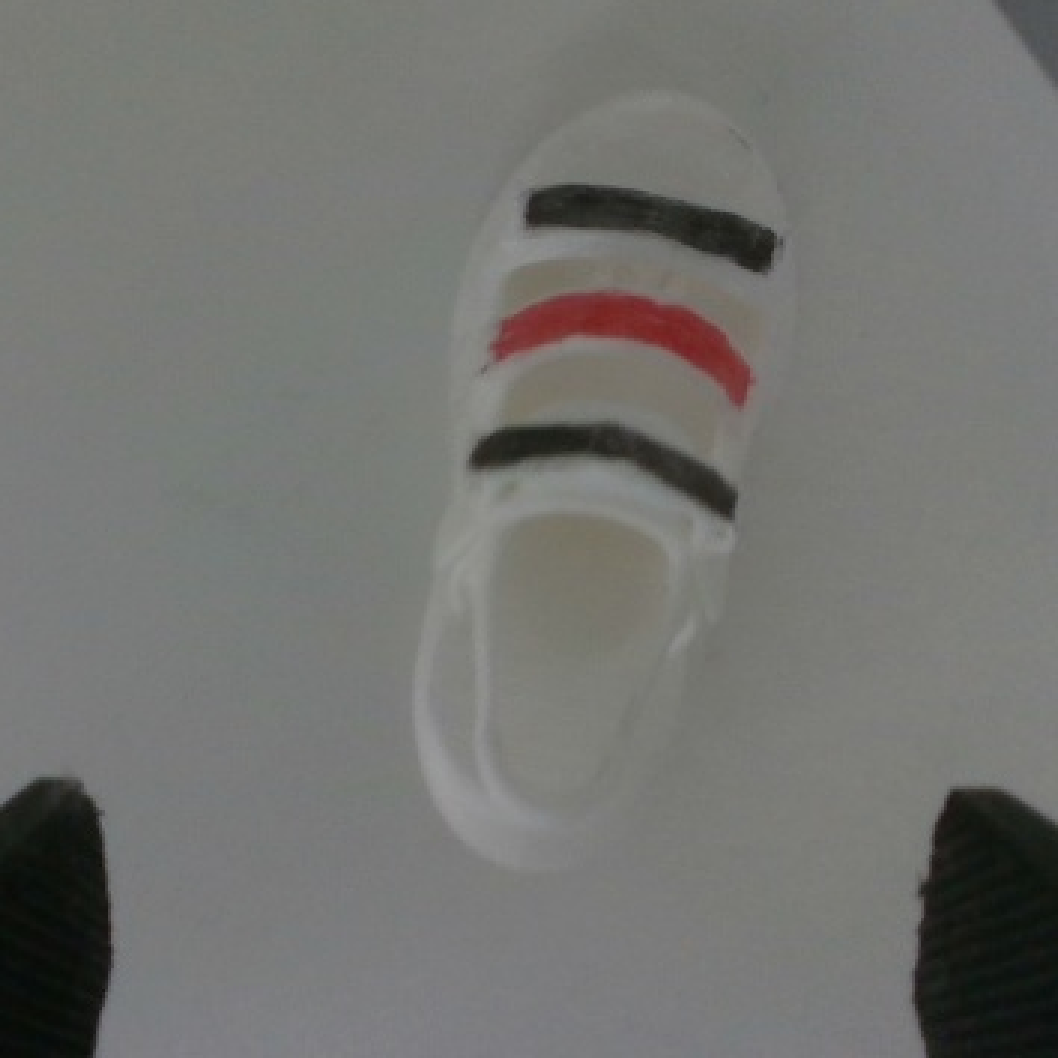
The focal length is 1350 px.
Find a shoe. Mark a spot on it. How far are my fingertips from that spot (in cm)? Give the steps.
Where the fingertips would meet: at (505, 891), depth ≈ 11.9 cm
Shoe: at (593, 494), depth ≈ 19.7 cm
Forward = object depth - fingertip depth = 19.7 - 11.9 = 7.8 cm
Right of the fingertips ≈ 1.8 cm
Down from the fingertips ≈ -3.7 cm
Distance = √(forward² + right² + down²) = √(7.8² + 1.8² + (-3.7)²) = 8.8 cm
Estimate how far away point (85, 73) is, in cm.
26.1
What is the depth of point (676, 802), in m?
0.240
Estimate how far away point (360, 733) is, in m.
0.245
